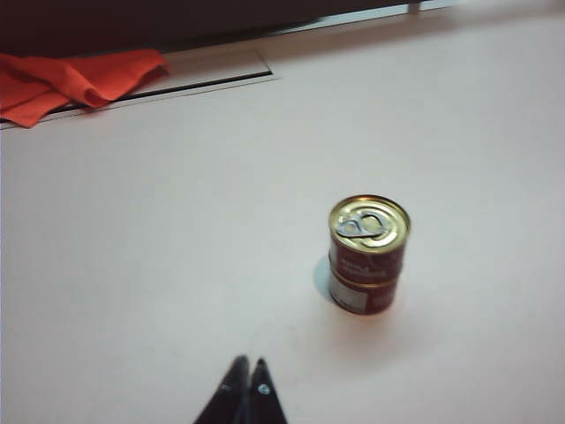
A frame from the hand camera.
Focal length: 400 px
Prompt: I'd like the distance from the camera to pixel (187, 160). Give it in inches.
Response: 17.6 in

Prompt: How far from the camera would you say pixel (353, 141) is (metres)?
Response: 0.462 m

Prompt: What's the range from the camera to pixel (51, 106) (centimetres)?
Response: 53.3 cm

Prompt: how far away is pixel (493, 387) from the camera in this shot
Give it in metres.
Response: 0.257 m

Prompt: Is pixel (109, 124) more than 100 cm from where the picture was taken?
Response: No

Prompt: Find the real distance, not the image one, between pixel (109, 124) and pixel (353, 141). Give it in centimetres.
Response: 30.6 cm

